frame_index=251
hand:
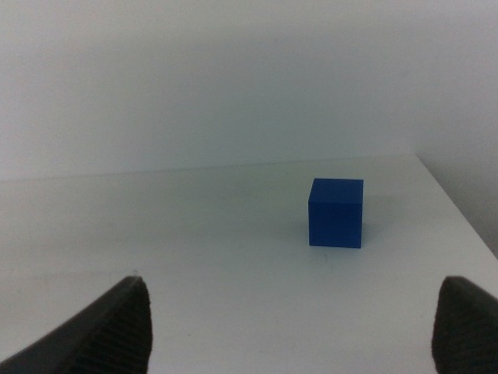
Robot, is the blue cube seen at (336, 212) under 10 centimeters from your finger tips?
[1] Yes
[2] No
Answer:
[2] No
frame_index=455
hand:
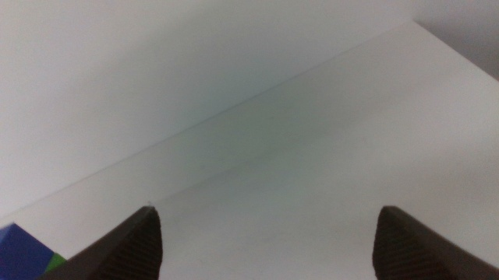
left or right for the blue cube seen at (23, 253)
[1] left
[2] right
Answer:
[1] left
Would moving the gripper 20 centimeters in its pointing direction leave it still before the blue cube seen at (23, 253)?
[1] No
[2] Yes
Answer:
[1] No
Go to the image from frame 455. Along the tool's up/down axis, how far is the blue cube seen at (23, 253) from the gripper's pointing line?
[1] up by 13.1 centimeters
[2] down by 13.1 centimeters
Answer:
[2] down by 13.1 centimeters
